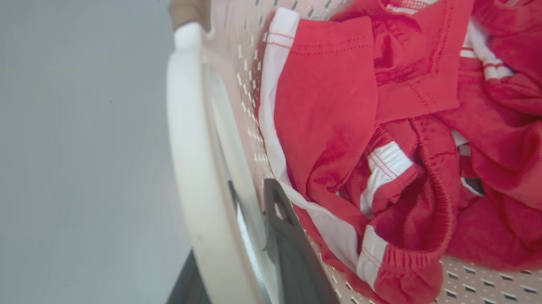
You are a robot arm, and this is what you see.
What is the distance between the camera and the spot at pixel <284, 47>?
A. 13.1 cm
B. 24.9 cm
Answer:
A. 13.1 cm
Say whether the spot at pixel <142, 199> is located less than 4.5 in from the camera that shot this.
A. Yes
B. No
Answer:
B. No
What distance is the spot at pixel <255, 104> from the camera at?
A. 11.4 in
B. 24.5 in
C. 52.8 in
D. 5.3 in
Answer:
D. 5.3 in
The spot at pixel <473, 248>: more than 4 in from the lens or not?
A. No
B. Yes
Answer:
B. Yes
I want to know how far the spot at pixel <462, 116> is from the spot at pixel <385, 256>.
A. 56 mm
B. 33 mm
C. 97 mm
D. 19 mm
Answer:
C. 97 mm
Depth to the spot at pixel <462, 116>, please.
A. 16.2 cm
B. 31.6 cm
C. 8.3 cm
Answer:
A. 16.2 cm
